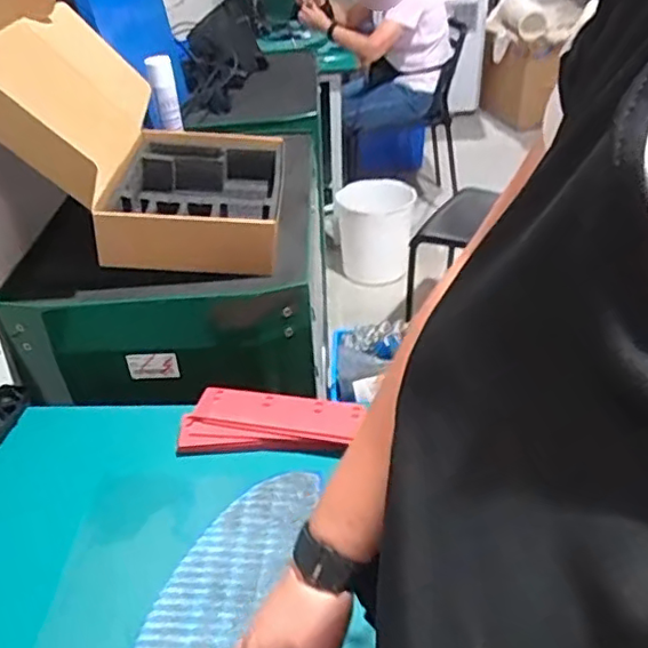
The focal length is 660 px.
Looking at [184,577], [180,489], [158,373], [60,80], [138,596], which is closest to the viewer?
[184,577]

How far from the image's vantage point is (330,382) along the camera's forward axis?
5.753ft

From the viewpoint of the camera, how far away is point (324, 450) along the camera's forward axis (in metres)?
0.836

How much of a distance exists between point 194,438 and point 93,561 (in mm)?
204

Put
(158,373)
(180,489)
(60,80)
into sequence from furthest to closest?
(60,80) > (158,373) > (180,489)

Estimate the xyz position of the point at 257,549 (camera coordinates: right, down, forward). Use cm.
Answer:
(-7.4, 24.7, 70.4)

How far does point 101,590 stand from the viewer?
2.596 feet

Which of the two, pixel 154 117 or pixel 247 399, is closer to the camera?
pixel 247 399

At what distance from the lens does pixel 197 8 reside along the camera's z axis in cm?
268.7

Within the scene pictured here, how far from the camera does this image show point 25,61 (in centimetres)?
108.6

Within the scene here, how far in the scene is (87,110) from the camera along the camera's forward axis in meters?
1.210

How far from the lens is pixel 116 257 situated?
94.2cm

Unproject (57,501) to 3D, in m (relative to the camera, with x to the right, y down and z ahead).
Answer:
(-0.351, 0.233, 0.827)

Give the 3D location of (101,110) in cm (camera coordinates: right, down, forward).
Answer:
(-41.6, -39.2, 123.3)

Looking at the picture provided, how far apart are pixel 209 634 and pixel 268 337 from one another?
509 mm

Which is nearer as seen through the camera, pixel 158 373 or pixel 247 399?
pixel 247 399

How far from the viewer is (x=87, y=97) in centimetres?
120.0

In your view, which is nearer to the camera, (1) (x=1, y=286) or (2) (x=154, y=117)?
(1) (x=1, y=286)

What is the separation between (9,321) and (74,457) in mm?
252

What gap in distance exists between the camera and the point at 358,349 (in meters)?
1.785

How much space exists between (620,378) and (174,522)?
2.603ft

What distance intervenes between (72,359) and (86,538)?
0.333m

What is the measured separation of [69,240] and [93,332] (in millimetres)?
159
